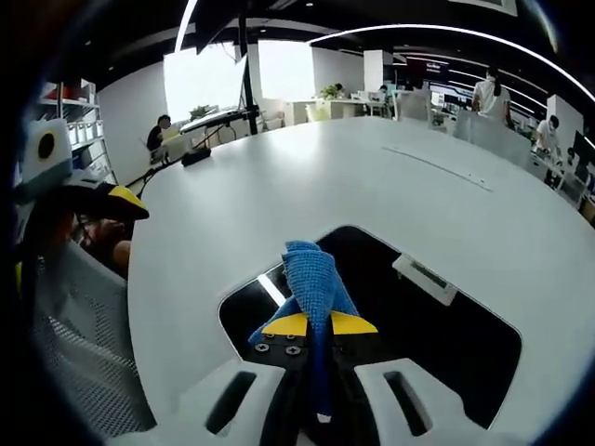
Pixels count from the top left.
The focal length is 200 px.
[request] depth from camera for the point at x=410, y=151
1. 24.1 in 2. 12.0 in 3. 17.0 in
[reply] 3
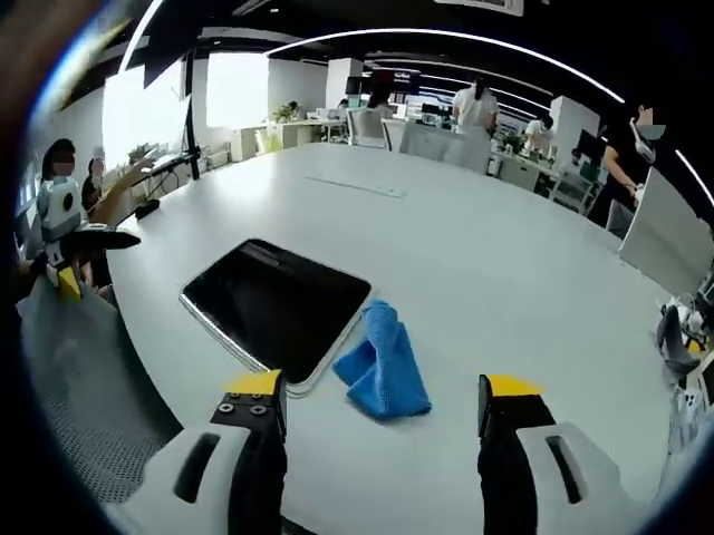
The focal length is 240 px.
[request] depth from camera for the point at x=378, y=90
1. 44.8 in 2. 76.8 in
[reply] 2
